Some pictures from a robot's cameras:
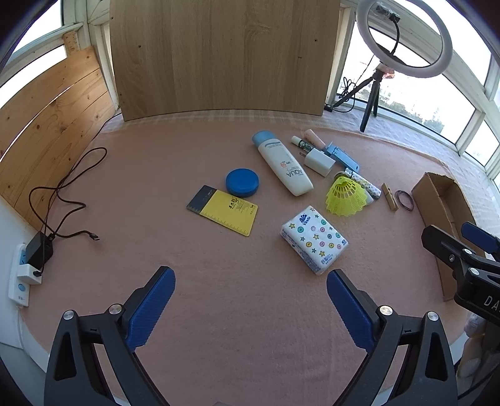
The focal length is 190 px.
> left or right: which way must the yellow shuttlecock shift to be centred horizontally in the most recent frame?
left
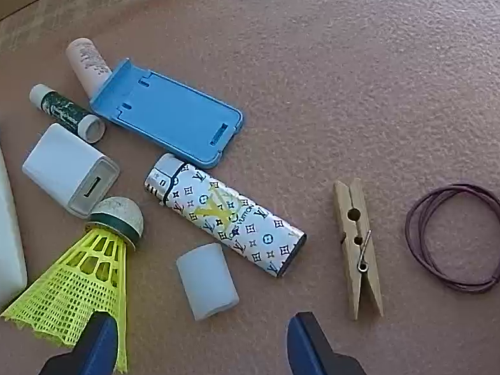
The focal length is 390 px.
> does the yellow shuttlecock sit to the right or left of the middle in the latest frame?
left
